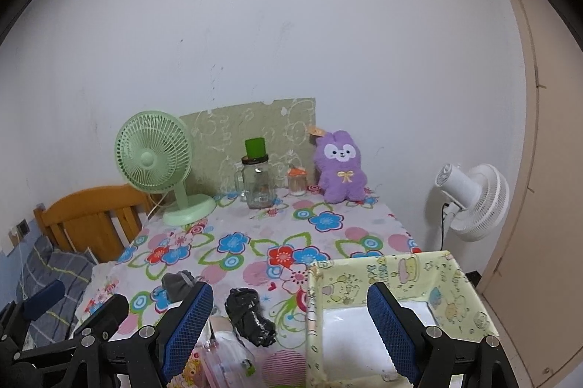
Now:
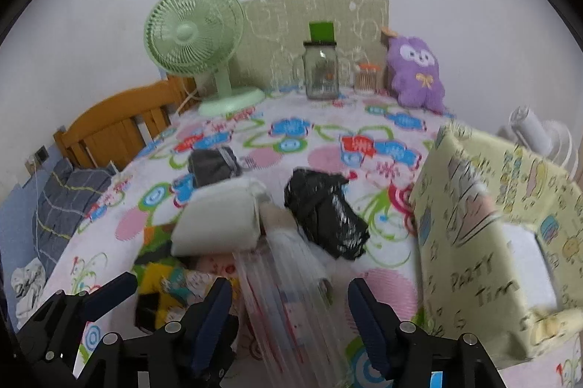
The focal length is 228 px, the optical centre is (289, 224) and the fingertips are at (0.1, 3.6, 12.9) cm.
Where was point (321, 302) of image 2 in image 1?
[243, 372]
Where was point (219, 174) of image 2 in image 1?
[183, 291]
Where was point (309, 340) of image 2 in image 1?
out of view
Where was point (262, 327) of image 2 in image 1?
[214, 384]
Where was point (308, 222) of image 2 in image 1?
[238, 326]
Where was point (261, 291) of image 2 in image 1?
[211, 366]
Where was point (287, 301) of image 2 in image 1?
[225, 371]
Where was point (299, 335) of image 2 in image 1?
out of view
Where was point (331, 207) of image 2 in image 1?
[250, 317]
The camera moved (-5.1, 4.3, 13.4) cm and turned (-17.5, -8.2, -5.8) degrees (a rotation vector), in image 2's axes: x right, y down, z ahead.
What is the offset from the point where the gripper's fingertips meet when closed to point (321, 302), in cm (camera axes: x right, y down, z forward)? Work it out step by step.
Same point in image 1: (243, 372)
Lens distortion: too large to triangulate
Estimated depth ≈ 13.2 cm
Right of the camera ≈ 1.9 cm
Down from the camera ≈ 4.8 cm
Offset = (right, down, depth) - fingertips = (1.9, 4.8, 13.2) - (0.1, 3.6, 12.9) = (1.8, 1.2, 0.3) cm
Would the fingertips close on that exact spot? maybe
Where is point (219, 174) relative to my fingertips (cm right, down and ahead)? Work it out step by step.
Same point in image 1: (183, 291)
Lens distortion: too large to triangulate
Estimated depth ≈ 24.4 cm
Right of the camera ≈ -7.9 cm
Down from the camera ≈ -5.6 cm
Offset = (right, down, depth) - fingertips = (-7.9, -5.6, 24.4) - (0.1, 3.6, 12.9) = (-8.0, -9.2, 11.5) cm
Would the fingertips close on that exact spot? no
